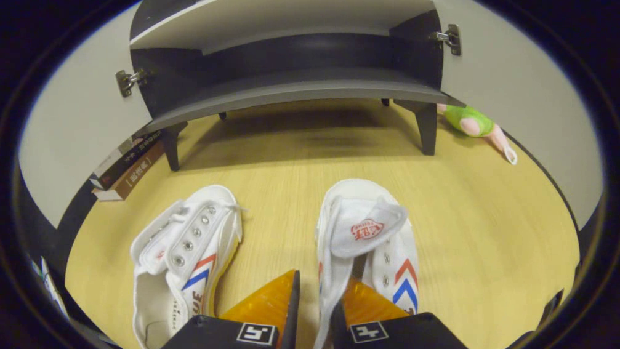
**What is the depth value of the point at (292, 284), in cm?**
11.2 cm

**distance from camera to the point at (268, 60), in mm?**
398 mm

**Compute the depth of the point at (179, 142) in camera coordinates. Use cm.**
42.8 cm

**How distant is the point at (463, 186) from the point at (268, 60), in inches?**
19.5 in

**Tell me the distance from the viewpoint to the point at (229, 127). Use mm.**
433 mm

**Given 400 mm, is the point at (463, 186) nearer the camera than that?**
Yes

